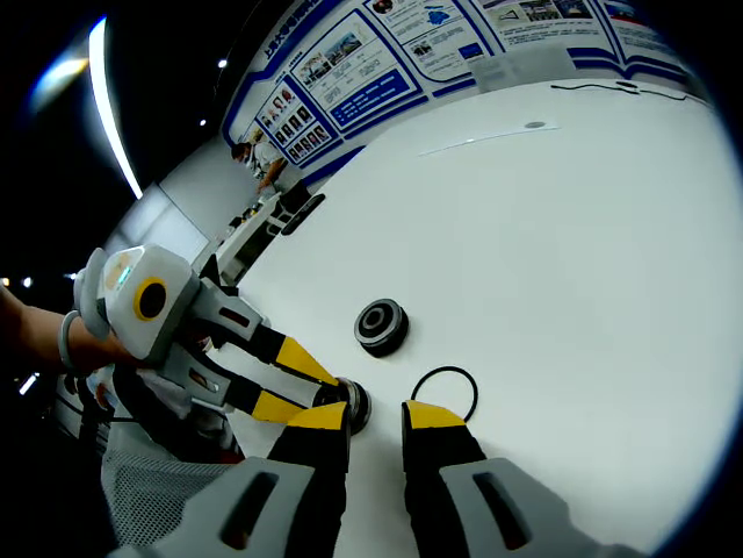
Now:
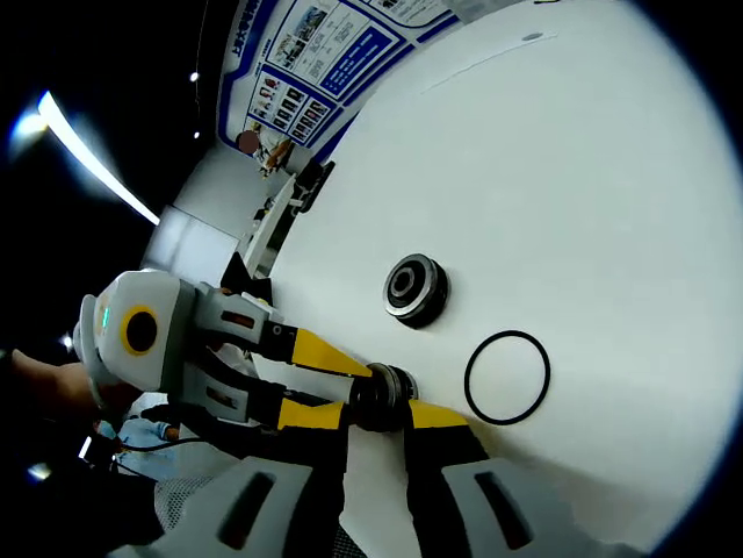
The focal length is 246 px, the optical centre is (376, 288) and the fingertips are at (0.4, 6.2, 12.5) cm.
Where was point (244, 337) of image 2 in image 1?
[237, 333]
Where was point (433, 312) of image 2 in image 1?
[393, 345]
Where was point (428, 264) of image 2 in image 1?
[396, 308]
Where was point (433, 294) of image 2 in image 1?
[396, 332]
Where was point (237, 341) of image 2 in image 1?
[228, 334]
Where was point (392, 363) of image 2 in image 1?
[352, 379]
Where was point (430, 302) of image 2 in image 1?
[392, 338]
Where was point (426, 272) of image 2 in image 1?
[394, 314]
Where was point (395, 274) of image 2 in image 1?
[368, 311]
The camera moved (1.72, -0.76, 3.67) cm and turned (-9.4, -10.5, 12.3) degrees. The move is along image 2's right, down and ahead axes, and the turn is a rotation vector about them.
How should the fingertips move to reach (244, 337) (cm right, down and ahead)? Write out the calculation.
In image 1: (237, 333)
Lens distortion: large, but it mostly cancels out here
With the camera's turn undone = (237, 333) rotated by (9.4, 10.5, -12.3) degrees = (301, 312)
Shift in x = 301 - 244 = 57 px
Pixels from centre = 301 - 376 = -75 px
Depth = (focal length × move right - pixels from centre × move ahead) / shift = (246 × 1.72 - (-75) × 3.67) / 57 = (423.12 - (-275.25)) / 57 = 698.37 / 57 = 12.3 cm
Right of the camera ≈ -7.5 cm
Down from the camera ≈ 2.8 cm
Offset = (right, down, depth) - fingertips = (-7.5, 2.8, 12.3) - (0.4, 6.2, 12.5) = (-7.9, -3.4, -0.2) cm
Is that point where the fingertips would close? no
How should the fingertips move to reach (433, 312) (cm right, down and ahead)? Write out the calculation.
In image 1: (393, 345)
Lens distortion: too large to triangulate
Depth by eye ≈ 14.0 cm
Right of the camera = (x - centre x) × depth / focal length = (433 - 376) × 14.0 / 246 = 3.2 cm
Down from the camera = (y - centre y) × depth / focal length = (312 - 288) × 14.0 / 246 = 1.4 cm
Offset = (right, down, depth) - fingertips = (3.2, 1.4, 14.0) - (0.4, 6.2, 12.5) = (2.8, -4.8, 1.5) cm
Is that point where the fingertips would close? no
